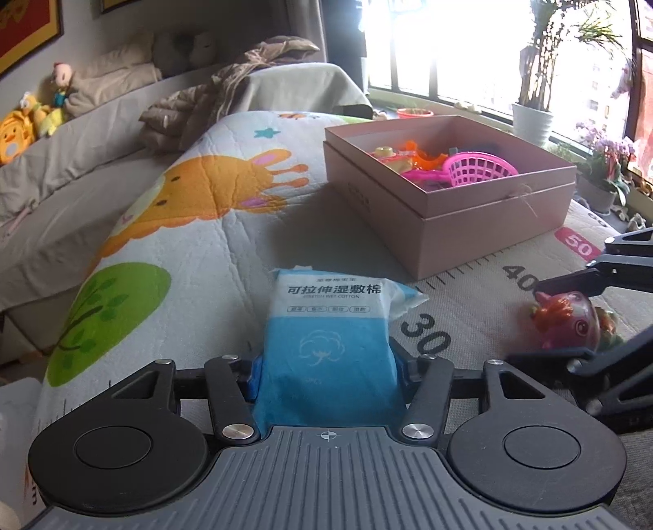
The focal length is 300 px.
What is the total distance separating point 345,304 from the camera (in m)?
0.126

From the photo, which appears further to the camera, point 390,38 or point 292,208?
point 390,38

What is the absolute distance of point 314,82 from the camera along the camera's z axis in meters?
0.693

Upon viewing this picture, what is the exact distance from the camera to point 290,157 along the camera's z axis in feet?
1.395

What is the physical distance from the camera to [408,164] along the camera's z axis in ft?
0.989

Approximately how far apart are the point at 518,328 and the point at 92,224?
0.896 m

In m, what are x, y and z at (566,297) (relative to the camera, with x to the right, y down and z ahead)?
(0.141, 0.016, 0.140)

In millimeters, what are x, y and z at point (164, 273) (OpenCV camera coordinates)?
(-144, 3, 245)

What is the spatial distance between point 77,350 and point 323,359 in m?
0.215

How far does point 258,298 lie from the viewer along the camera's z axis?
0.714 feet

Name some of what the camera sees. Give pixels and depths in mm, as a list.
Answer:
- printed mat (183, 244): 279 mm
- pink basket (477, 169): 245 mm
- pink cardboard box (449, 212): 186 mm

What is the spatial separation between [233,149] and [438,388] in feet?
1.513

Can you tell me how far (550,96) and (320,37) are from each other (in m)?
1.555

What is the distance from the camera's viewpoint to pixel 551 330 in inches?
5.47

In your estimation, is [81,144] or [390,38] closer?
[81,144]

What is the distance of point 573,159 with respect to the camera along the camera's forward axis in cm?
132.2

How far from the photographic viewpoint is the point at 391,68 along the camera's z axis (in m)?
2.938

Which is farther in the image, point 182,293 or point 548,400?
point 182,293
